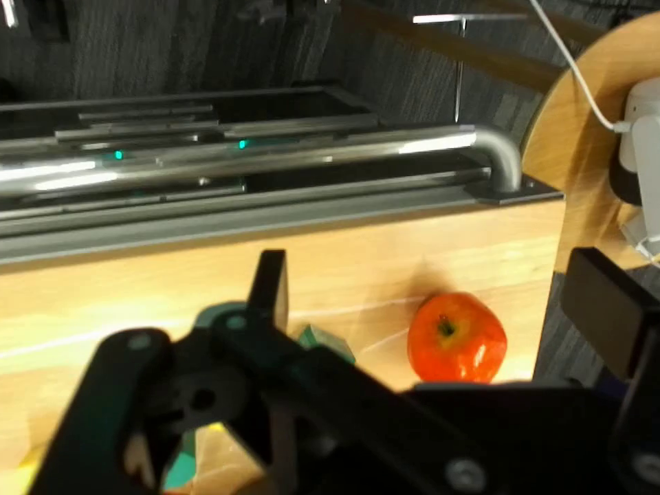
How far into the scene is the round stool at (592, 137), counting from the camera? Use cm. 51.1 cm
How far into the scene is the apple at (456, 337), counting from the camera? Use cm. 37.0 cm
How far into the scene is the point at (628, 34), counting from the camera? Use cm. 47.4 cm
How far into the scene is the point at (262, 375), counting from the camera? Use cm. 9.4 cm
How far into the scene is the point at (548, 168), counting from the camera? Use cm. 51.3 cm
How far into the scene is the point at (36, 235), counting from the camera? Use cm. 35.5 cm
